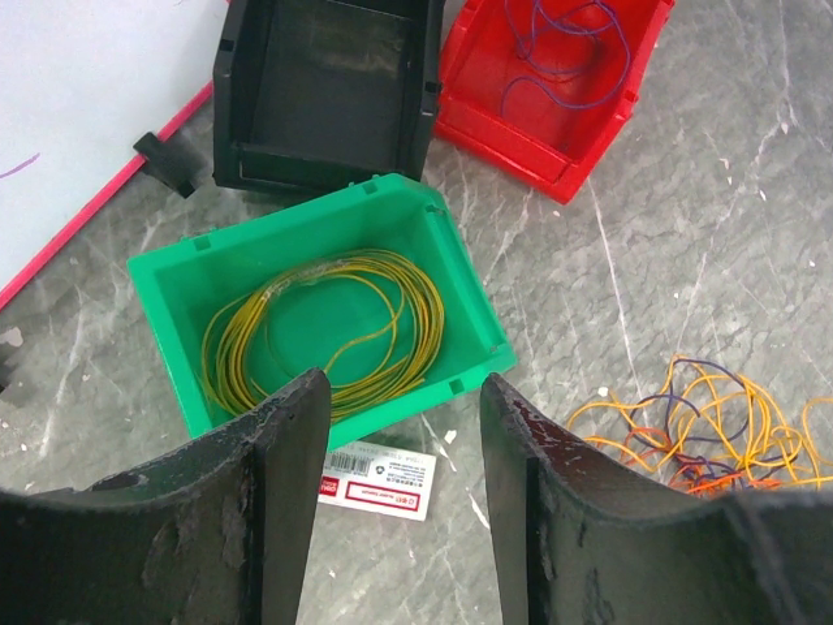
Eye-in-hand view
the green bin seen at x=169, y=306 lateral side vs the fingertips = left
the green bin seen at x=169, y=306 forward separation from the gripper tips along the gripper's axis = 8.8 centimeters
